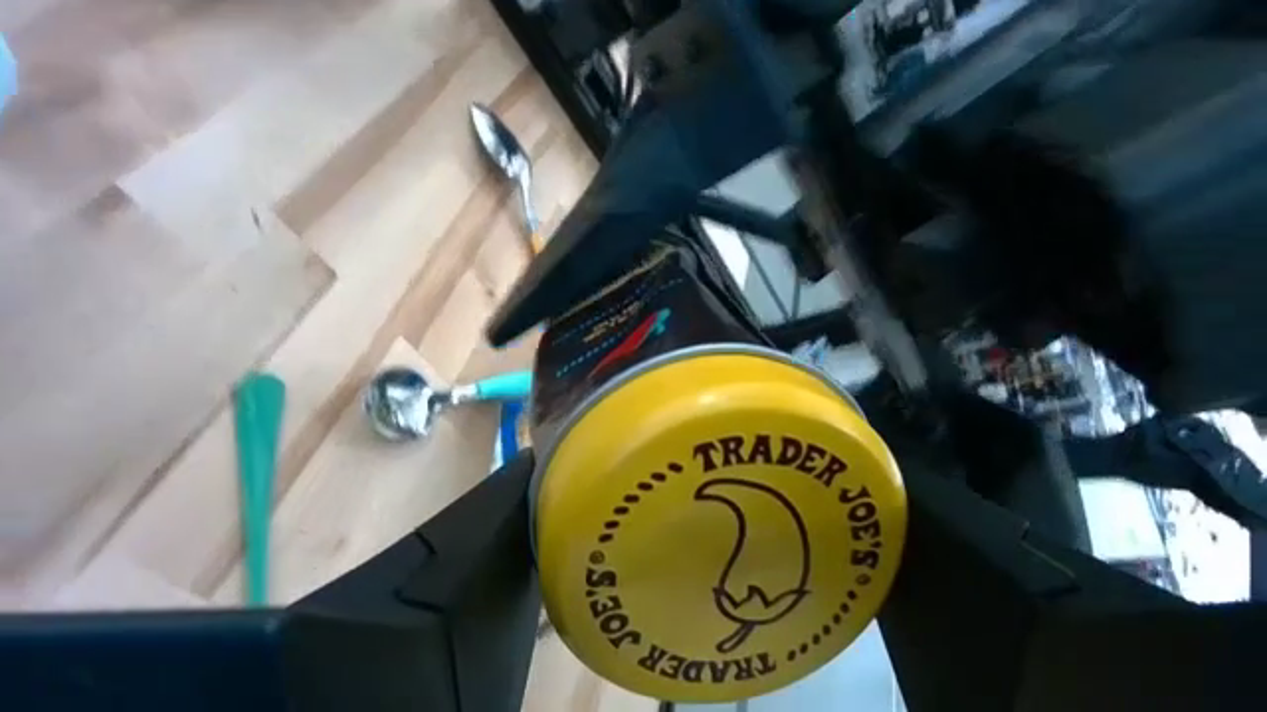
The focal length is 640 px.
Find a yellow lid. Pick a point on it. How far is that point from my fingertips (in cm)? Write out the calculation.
Where the fingertips would meet: pixel (698, 474), depth ≈ 11.0 cm
Yellow lid: pixel (723, 497), depth ≈ 7.5 cm
Forward = object depth - fingertip depth = 7.5 - 11.0 = -3.5 cm
Right of the fingertips ≈ 0.0 cm
Down from the fingertips ≈ -0.3 cm
Straight-line distance = √(forward² + right² + down²) = √((-3.5)² + 0.0² + (-0.3)²) = 3.5 cm
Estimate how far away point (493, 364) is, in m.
0.41
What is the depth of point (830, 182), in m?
0.15
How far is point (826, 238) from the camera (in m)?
0.16
